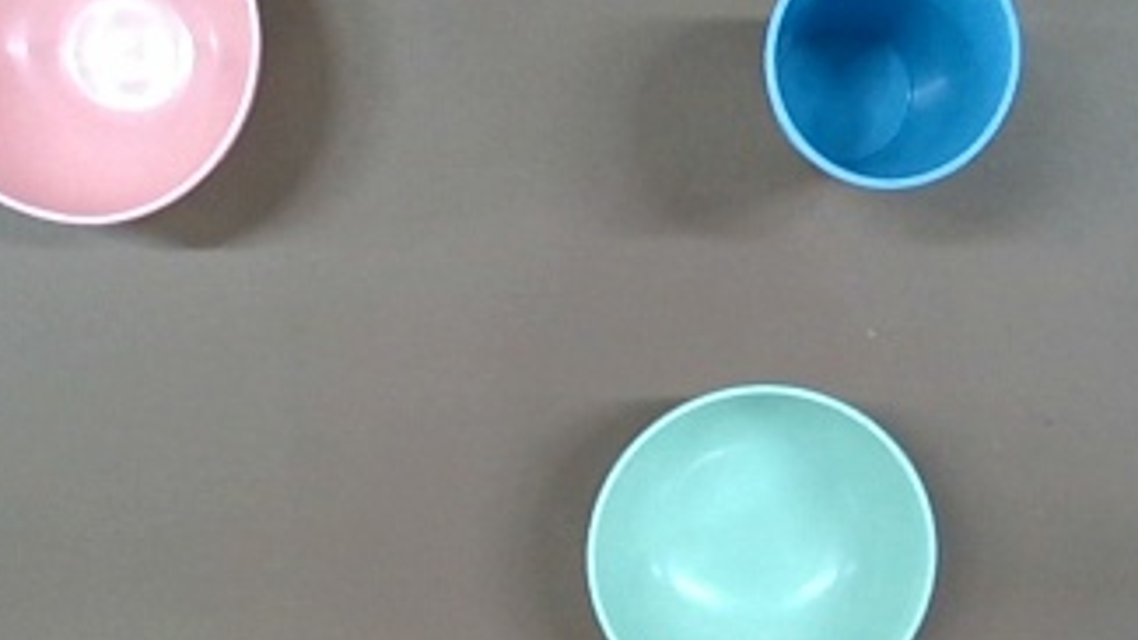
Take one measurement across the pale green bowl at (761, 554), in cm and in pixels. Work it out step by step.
True size ≈ 13.9 cm
Opposite edges: (586, 556), (936, 556)
Size in the image = 936 - 586 = 350 px
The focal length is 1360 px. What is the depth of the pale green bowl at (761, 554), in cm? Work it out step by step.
Distance = focal length × true size / size in the image = 1360 × 13.9 / 350 = 54.0 cm
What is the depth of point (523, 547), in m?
0.58
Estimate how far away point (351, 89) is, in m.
0.54
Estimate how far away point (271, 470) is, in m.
0.57
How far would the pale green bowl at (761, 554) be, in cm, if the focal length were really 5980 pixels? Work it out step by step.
Distance = focal length × true size / size in the image = 5980 × 13.9 / 350 = 237.5 cm
